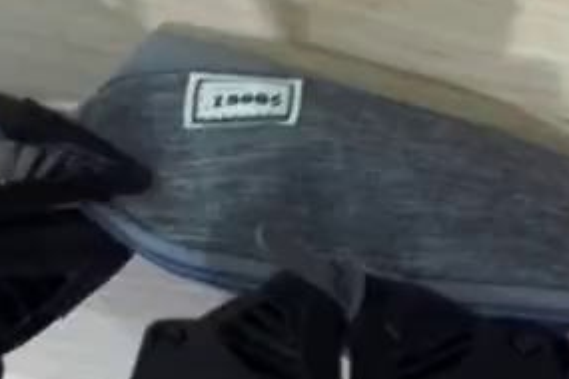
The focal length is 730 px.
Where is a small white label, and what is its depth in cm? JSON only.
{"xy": [234, 100], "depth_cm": 23.7}
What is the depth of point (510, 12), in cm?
26.0
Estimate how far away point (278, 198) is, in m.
0.227
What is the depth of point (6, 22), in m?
0.266
